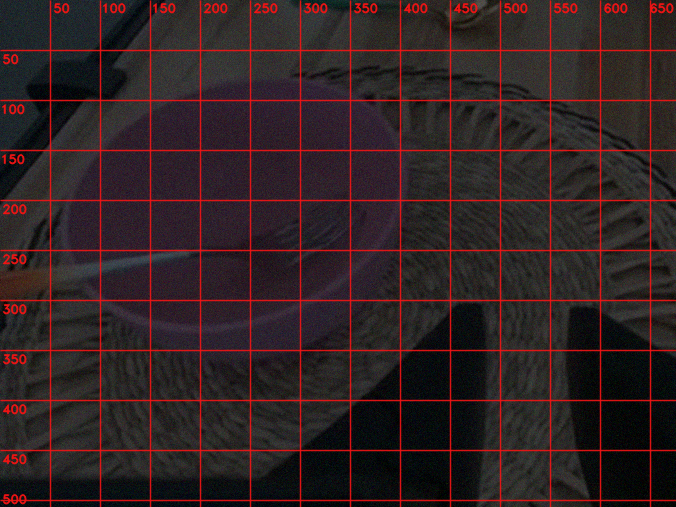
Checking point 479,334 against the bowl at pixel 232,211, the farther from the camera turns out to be the bowl at pixel 232,211.
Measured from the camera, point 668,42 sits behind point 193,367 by 4.5 inches.
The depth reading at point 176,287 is 13.7 inches.
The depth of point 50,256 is 15.9 inches.
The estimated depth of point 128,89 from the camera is 19.5 inches.
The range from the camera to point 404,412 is 2.8 inches.
